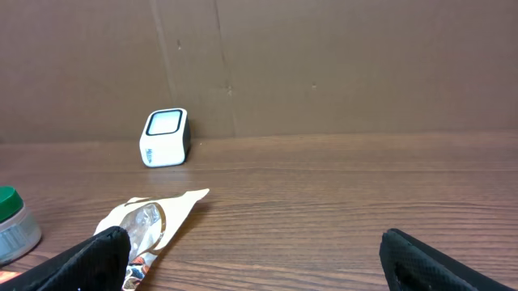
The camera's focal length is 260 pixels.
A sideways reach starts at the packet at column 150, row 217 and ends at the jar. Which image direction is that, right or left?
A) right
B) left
B
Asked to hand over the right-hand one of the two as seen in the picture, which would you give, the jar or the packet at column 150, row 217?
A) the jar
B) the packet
B
